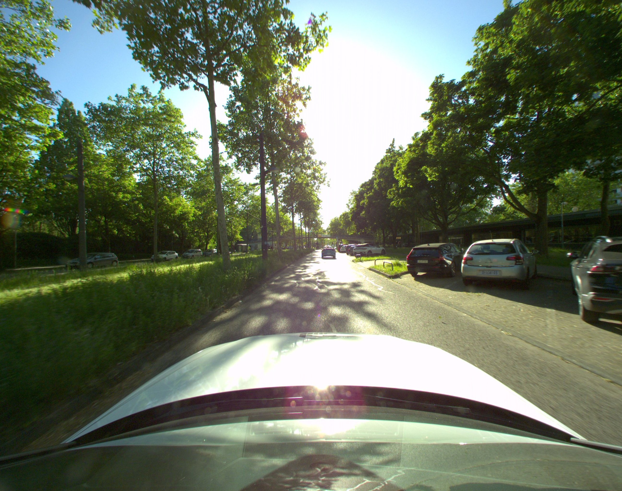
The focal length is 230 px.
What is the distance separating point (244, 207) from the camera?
142ft

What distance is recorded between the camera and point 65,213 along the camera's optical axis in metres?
29.9

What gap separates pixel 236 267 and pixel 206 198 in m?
25.4

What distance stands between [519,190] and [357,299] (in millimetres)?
9669

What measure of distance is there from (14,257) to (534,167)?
143ft

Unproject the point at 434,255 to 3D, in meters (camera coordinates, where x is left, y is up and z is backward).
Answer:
(-4.94, -0.48, -9.63)

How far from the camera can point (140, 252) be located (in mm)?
45482

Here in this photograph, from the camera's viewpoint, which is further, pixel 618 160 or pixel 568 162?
pixel 618 160

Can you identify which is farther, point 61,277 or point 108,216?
point 108,216

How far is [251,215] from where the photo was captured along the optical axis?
50262 millimetres

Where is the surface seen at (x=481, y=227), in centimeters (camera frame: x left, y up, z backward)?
(-2420, 245, -3385)

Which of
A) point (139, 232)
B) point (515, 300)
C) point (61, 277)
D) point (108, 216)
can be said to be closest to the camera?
point (515, 300)

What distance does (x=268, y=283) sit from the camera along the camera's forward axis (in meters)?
9.50

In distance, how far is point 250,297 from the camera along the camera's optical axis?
22.8 ft

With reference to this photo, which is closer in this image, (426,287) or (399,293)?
(399,293)

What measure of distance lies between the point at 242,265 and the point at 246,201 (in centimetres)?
3887

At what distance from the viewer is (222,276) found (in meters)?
6.70

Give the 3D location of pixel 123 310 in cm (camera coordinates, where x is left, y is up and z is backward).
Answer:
(307, -106, -373)

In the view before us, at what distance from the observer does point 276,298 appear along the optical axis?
6.74m

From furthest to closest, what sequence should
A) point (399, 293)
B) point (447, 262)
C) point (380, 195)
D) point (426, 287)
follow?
point (380, 195), point (447, 262), point (426, 287), point (399, 293)

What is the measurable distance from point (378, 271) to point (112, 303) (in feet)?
36.1

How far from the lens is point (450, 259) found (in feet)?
31.3

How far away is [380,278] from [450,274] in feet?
9.28
